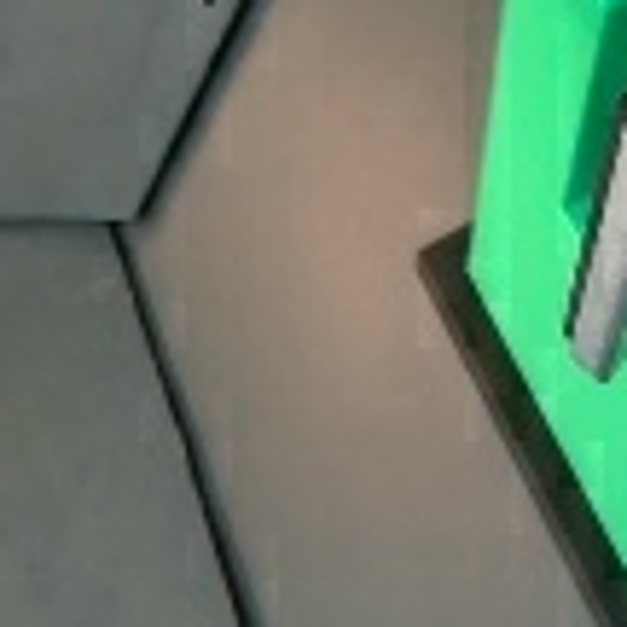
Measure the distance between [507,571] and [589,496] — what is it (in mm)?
59

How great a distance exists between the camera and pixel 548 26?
0.186 meters

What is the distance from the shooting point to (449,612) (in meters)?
0.298

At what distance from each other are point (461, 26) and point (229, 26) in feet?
0.395

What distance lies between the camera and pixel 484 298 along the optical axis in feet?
0.843

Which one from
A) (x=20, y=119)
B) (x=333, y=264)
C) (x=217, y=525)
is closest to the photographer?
(x=333, y=264)

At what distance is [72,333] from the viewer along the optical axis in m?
0.425

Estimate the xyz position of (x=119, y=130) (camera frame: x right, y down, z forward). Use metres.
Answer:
(-0.087, -0.062, 0.414)

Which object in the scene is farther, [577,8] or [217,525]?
[217,525]

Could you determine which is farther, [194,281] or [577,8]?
[194,281]

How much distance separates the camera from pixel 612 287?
0.121 meters

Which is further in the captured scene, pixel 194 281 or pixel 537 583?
pixel 194 281

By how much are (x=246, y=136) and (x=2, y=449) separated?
14.9 cm

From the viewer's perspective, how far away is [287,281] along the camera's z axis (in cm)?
36.2

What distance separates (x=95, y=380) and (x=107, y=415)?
0.051ft

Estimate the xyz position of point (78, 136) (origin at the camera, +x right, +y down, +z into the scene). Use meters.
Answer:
(-0.107, -0.061, 0.419)

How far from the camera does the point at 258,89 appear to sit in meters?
0.381

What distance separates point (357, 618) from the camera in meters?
0.327

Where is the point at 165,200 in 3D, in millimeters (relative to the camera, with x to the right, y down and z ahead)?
(-68, -40, 425)

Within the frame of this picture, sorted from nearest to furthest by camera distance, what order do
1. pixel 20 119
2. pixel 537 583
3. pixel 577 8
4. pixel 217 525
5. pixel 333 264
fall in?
1. pixel 577 8
2. pixel 537 583
3. pixel 333 264
4. pixel 217 525
5. pixel 20 119

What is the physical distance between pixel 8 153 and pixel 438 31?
221 mm

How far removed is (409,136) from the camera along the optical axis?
321 mm

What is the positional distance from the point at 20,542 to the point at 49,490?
20mm
